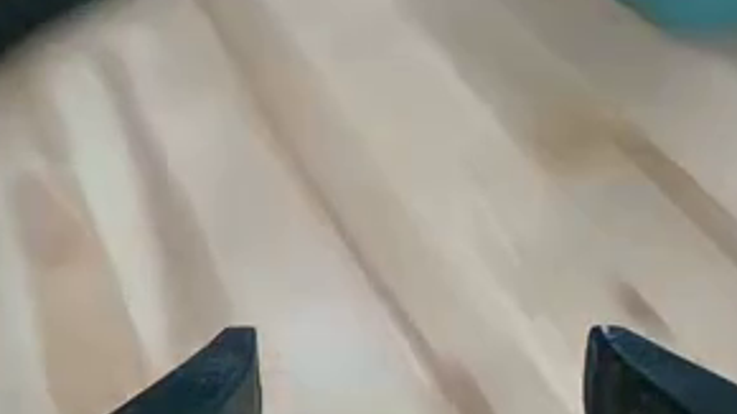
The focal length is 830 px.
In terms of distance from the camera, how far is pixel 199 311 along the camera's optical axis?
0.348 meters

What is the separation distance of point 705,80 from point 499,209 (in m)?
0.097

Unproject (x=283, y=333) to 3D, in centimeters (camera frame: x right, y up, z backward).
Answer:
(-3.4, -5.0, -32.7)

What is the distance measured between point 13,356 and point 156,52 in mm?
188

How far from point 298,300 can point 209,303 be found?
4.2 centimetres

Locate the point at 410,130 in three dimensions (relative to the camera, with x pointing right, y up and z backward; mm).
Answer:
(18, 33, -367)

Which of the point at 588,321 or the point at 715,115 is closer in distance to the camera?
the point at 588,321

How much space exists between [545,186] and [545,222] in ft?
0.055

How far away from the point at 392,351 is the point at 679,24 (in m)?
0.175

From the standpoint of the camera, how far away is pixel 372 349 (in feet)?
1.015

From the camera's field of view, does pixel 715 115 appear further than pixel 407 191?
No

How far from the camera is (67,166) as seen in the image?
436 mm

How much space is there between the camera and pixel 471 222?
32.8cm

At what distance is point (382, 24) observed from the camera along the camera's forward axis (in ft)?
1.364

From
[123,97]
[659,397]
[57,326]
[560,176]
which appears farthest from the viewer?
[123,97]

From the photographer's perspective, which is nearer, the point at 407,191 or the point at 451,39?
the point at 407,191

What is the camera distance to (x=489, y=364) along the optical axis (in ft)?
0.952

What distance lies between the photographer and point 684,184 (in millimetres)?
306

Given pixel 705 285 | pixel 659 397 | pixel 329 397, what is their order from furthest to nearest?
1. pixel 329 397
2. pixel 705 285
3. pixel 659 397

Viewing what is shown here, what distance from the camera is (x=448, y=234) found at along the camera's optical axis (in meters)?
0.328

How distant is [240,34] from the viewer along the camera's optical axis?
451 mm

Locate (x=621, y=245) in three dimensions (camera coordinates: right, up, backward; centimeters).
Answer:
(9.1, -1.4, -30.0)
